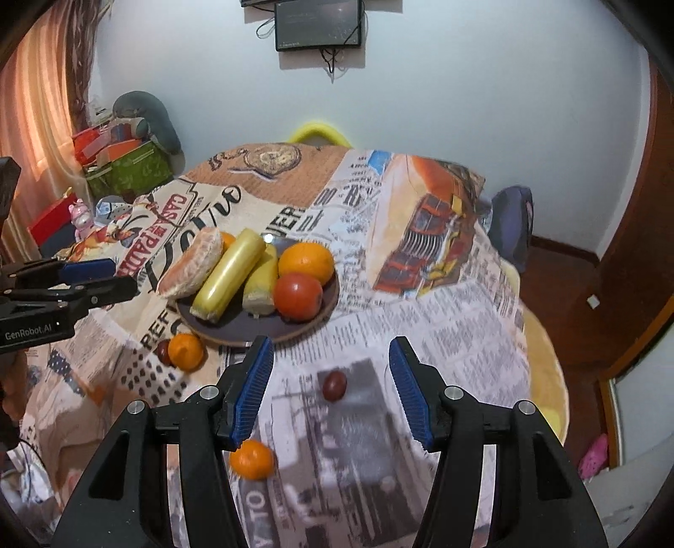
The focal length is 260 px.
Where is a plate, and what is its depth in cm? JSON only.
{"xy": [237, 328], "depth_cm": 25.5}
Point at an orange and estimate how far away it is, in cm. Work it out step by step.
Location: (307, 257)
Opposite edges: (281, 255), (334, 267)
Size in pixels = √((334 − 281)² + (267 − 255)²) = 54 px
Physical size ≈ 6.2 cm
Distance from the camera = focal length × physical size ÷ size in pixels = 260 × 6.2 ÷ 54 = 29.9 cm
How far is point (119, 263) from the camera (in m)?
0.318
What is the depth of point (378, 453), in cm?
17.3
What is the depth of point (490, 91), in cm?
82.4
